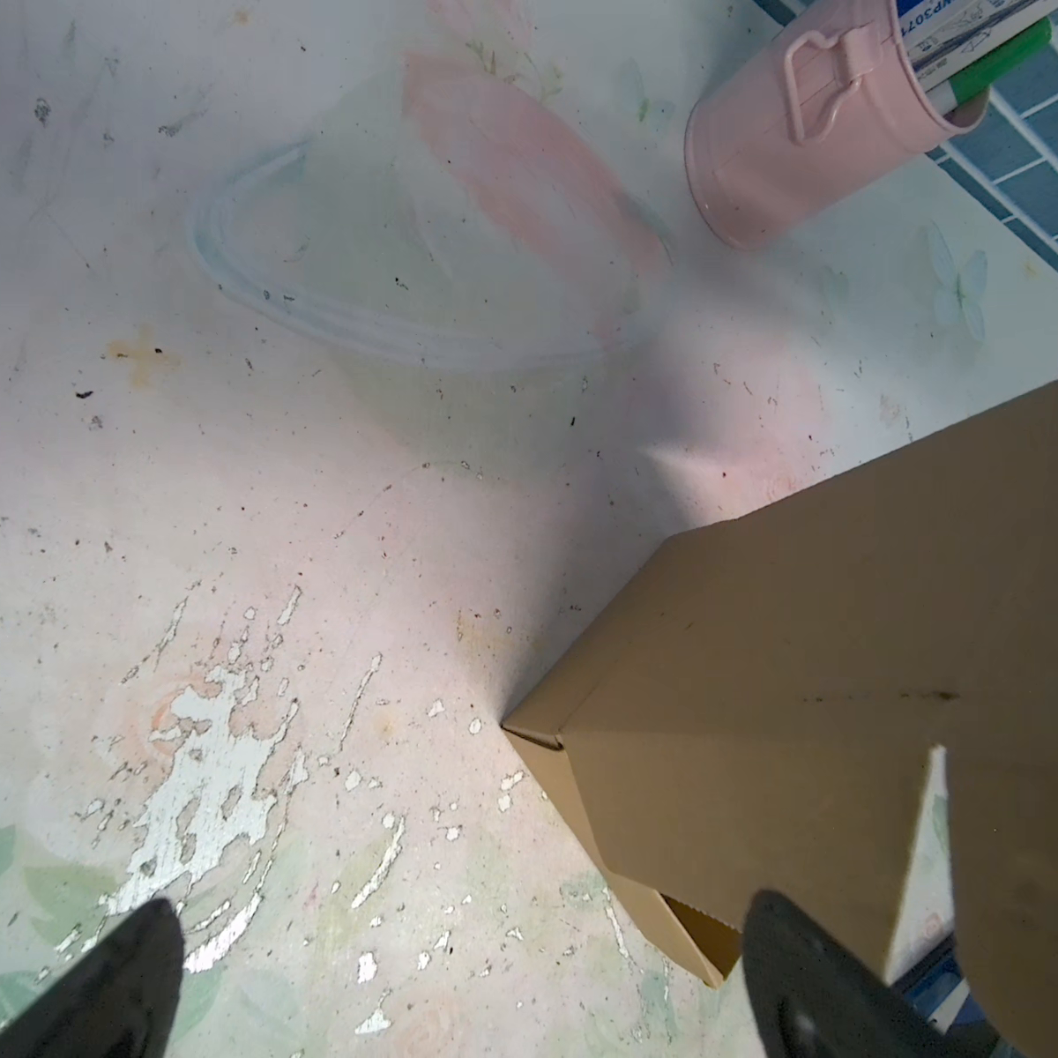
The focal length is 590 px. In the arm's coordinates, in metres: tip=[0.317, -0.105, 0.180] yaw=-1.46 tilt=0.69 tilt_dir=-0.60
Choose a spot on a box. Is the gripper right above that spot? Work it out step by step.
Box: pixel (1041, 597)
Going straight down, the gripper lands at: (248, 725)
Gap right in the picture ≈ 0.124 m
Gap up in the picture ≈ 0.049 m
Picture right, in the arm's axes = (cos(yaw), sin(yaw)) = (cos(-1.46), sin(-1.46)) = (0.111, -0.994)
Picture up, in the arm's axes = (-sin(yaw), cos(yaw)) = (0.994, 0.111)
Move = gap right * picture right + gap up * picture up = 0.124 * (0.111, -0.994) + 0.049 * (0.994, 0.111) = (0.062, -0.118) m
Goal = tip + move = (0.317, -0.105) + (0.062, -0.118) = (0.379, -0.223) m
Distance to move = sqrt(0.062^2 + (-0.118)^2) = 0.133 m
Lined up (within 0.02 m)? 0.133 >= 0.02, so no
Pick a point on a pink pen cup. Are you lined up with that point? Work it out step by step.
Pink pen cup: pixel (824, 115)
Going straight down, the gripper lands at: (248, 725)
Gap right in the picture ≈ 0.262 m
Gap up in the picture ≈ 0.280 m
Picture right, in the arm's axes = (cos(yaw), sin(yaw)) = (cos(-1.46), sin(-1.46)) = (0.111, -0.994)
Picture up, in the arm's axes = (-sin(yaw), cos(yaw)) = (0.994, 0.111)
Move = gap right * picture right + gap up * picture up = 0.262 * (0.111, -0.994) + 0.280 * (0.994, 0.111) = (0.307, -0.229) m
Goal = tip + move = (0.317, -0.105) + (0.307, -0.229) = (0.624, -0.334) m
Distance to move = sqrt(0.307^2 + (-0.229)^2) = 0.383 m
Lined up (within 0.02 m)? 0.383 >= 0.02, so no
